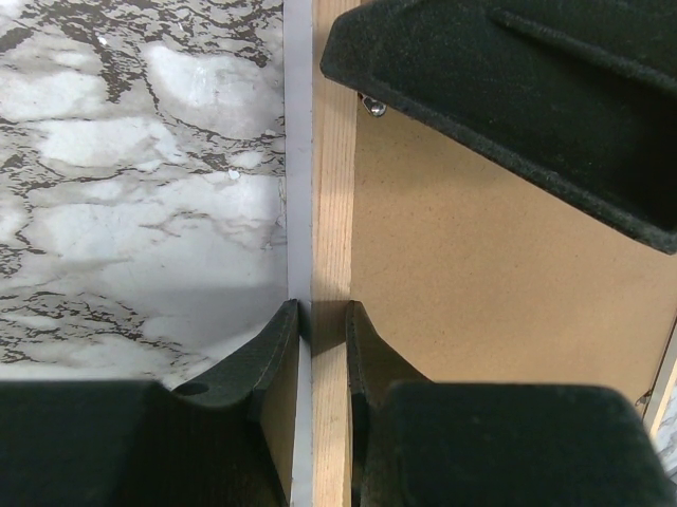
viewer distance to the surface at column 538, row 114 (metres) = 0.078
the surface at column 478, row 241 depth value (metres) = 0.180
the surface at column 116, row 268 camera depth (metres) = 0.122
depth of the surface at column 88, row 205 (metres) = 0.114
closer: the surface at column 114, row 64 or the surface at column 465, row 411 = surface at column 465, row 411
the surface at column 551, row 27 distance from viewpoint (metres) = 0.073
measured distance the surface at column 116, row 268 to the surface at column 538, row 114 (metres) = 0.117
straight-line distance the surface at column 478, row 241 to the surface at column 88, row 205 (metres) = 0.146
